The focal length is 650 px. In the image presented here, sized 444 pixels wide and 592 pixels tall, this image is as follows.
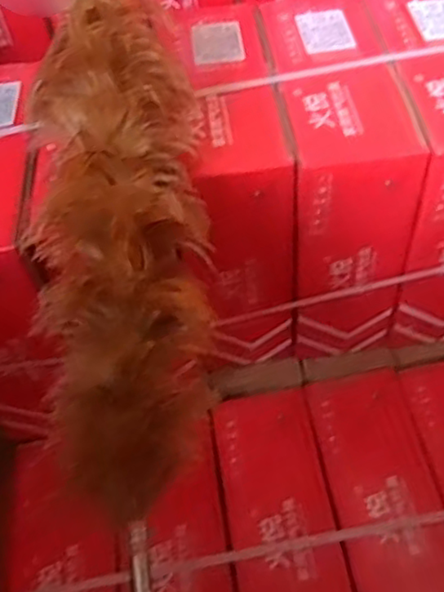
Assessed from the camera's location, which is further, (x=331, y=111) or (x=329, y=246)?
(x=329, y=246)

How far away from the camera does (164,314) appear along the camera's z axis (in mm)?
524

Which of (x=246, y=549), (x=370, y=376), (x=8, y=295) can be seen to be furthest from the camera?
(x=370, y=376)

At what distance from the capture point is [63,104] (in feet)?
1.995

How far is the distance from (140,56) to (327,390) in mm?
558

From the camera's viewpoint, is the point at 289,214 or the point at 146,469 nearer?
the point at 146,469

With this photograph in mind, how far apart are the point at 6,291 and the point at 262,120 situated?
325 mm

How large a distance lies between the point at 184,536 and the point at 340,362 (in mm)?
325

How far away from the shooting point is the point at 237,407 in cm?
95.6

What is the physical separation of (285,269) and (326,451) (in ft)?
0.901

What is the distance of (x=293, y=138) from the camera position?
67.1 centimetres

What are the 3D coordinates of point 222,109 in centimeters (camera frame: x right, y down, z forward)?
(0.1, -20.9, 70.8)

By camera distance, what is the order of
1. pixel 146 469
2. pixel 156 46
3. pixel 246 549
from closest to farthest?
pixel 146 469, pixel 156 46, pixel 246 549

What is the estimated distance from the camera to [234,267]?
785mm

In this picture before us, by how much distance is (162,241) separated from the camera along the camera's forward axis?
0.584 metres

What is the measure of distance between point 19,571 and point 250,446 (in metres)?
0.326

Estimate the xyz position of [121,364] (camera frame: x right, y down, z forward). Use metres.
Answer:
(-0.079, 0.052, 0.519)

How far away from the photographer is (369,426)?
918mm

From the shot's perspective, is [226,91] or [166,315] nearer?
[166,315]

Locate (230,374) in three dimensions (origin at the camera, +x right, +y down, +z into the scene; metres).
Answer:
(0.013, 0.114, 0.986)

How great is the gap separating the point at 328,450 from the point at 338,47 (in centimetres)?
52.9

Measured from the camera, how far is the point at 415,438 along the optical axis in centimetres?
90.2

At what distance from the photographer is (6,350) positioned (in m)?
0.765
